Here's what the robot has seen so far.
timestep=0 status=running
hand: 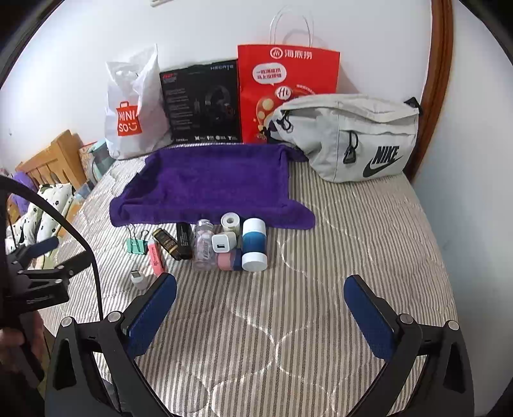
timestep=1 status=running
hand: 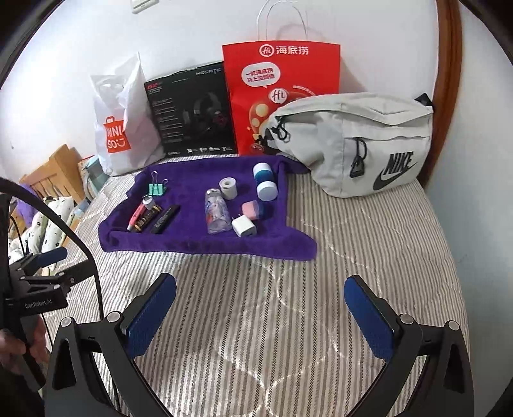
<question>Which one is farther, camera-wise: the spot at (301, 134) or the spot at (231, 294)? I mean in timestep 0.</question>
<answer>the spot at (301, 134)</answer>
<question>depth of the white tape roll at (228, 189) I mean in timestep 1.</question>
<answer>about 34.6 cm</answer>
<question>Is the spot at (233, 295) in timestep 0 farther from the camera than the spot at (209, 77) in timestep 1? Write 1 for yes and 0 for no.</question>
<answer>0</answer>
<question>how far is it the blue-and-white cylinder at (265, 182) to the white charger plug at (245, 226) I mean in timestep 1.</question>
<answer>about 9.2 cm</answer>
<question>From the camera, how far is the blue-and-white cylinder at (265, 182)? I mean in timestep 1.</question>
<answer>about 33.6 cm</answer>
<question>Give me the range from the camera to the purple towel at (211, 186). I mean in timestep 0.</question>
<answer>about 39.6 cm</answer>
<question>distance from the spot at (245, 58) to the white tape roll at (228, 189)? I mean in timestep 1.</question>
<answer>about 25.7 cm</answer>
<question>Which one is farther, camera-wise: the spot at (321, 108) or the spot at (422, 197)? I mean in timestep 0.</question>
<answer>the spot at (422, 197)</answer>
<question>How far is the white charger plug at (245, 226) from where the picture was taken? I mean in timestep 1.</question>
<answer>about 29.1 cm</answer>
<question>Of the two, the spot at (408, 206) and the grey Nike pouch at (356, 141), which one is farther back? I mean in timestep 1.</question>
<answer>the spot at (408, 206)</answer>
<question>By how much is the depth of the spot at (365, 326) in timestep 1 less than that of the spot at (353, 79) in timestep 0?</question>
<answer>33.4 cm</answer>
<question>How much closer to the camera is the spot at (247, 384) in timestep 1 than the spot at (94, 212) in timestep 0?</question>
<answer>19.6 cm</answer>
